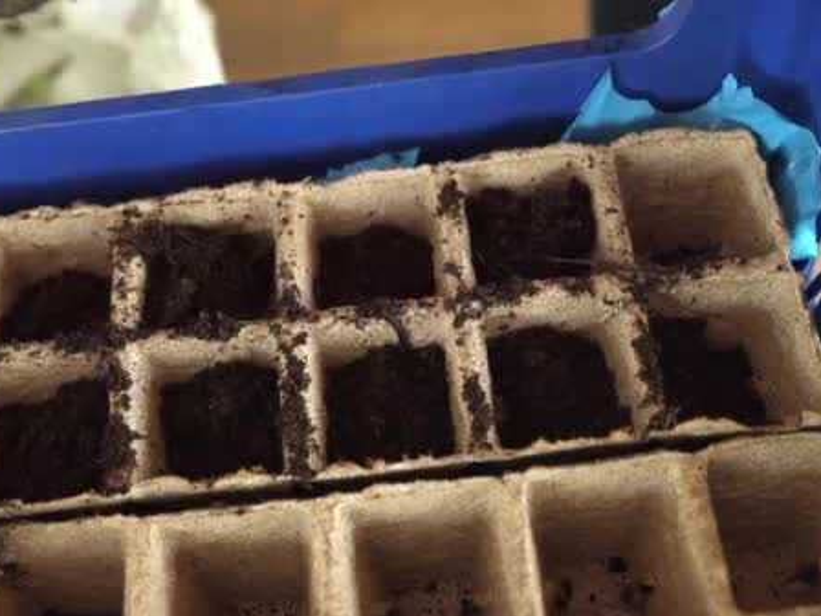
Prompt: How far would I have to move to get from the square peat pot cell at 697,198 to the empty pot cell at 803,527 in a straight line?
Response: 9.8 cm

Prompt: How far would I have to move to get from the surface at 592,217 to the surface at 15,184 in a straight line?
Response: 16.4 cm

Prompt: How far would I have to move to get from the surface at 372,134 to the surface at 4,2 in a straight line?
Response: 14.9 cm

Prompt: Estimate the camera's range to the empty pot cell at 803,527.
Response: 47.6 cm

Prompt: How do the surface at 4,2 and the surface at 592,217 compare, which is closer to the camera?
Response: The surface at 592,217

Prompt: does the camera sit more than 120 cm from the square peat pot cell at 697,198
Response: No

Prompt: What distance separates the surface at 15,184 from the camera?
Response: 50.6 cm

Prompt: How far back from the lens is the surface at 372,134?
Response: 50.6 cm

